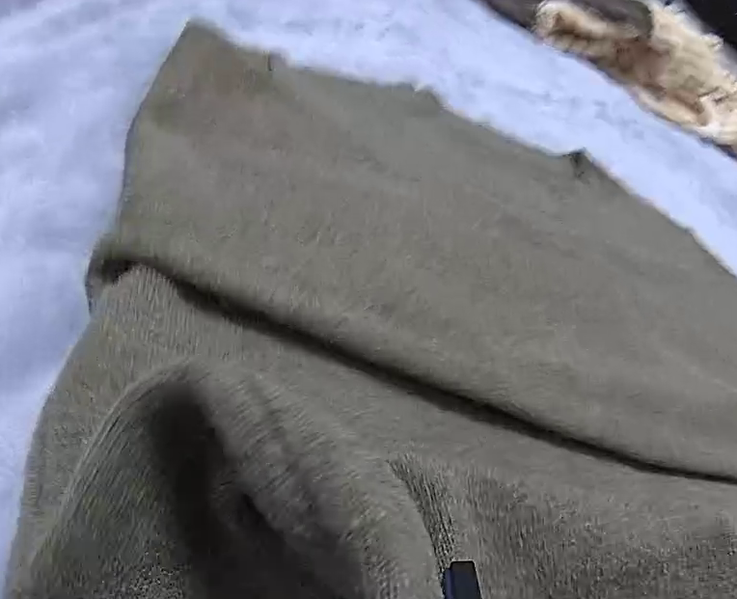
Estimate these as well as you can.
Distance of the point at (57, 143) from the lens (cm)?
22.5 cm.

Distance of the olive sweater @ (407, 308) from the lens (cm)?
21.8 cm.

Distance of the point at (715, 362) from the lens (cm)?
30.2 cm.

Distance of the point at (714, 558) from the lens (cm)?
14.1 cm.

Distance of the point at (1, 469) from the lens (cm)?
12.9 cm.

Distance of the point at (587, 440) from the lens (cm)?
21.3 cm.

